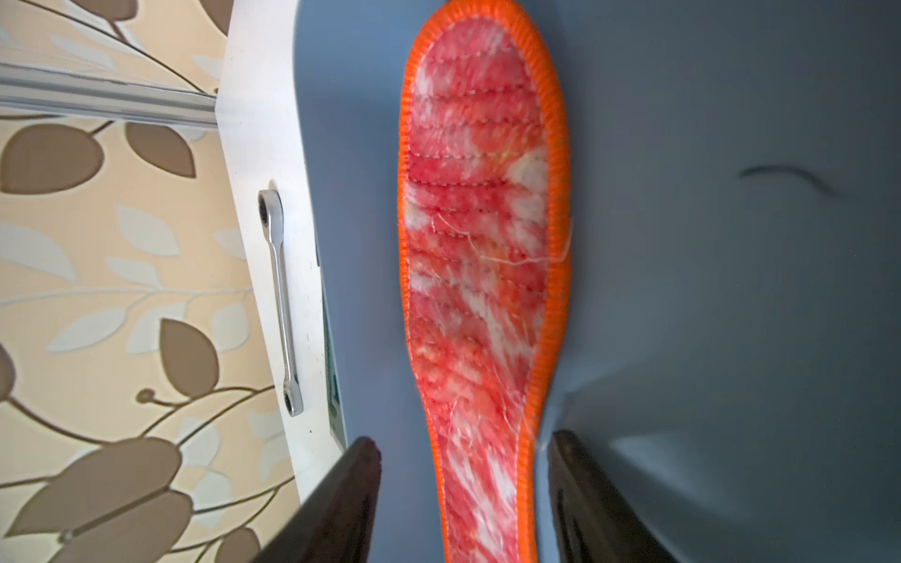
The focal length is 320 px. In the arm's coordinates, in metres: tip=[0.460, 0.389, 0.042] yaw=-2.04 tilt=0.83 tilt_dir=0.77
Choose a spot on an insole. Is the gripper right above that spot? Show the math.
Insole: at (483, 167)
Where the gripper would land: (494, 429)
Error right in the image ~ -0.004 m
Error up in the image ~ 0.079 m
Image right, in the arm's axes = (cos(yaw), sin(yaw)) = (cos(-2.04), sin(-2.04)) = (-0.452, -0.892)
Image up, in the arm's axes = (-sin(yaw), cos(yaw)) = (0.892, -0.452)
Move = error right * image right + error up * image up = -0.004 * (-0.452, -0.892) + 0.079 * (0.892, -0.452) = (0.072, -0.032) m
Target = tip + move = (0.460, 0.389) + (0.072, -0.032) = (0.532, 0.357) m
Length of the move = sqrt(0.072**2 + (-0.032)**2) = 0.079 m
Lined up (within 0.02 m)? 0.079 >= 0.02, so no
